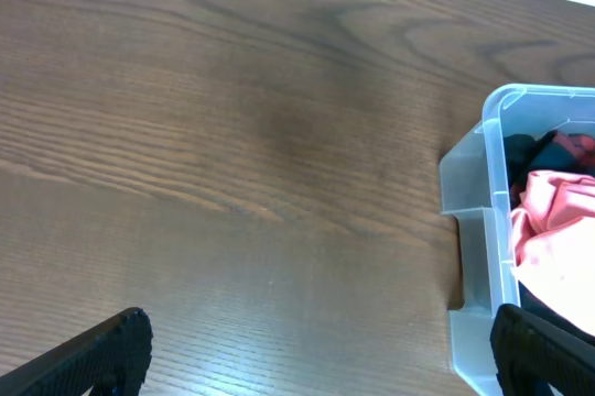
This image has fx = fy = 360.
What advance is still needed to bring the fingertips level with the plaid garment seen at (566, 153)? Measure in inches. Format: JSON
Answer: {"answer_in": 9.0}
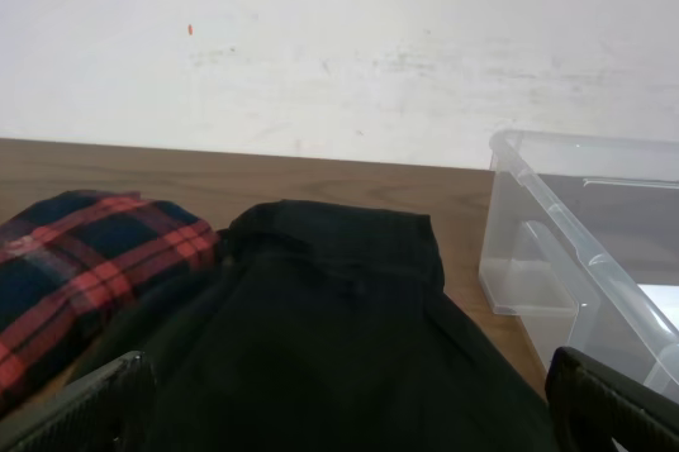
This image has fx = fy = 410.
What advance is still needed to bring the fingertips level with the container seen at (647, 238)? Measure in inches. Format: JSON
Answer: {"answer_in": 11.3}
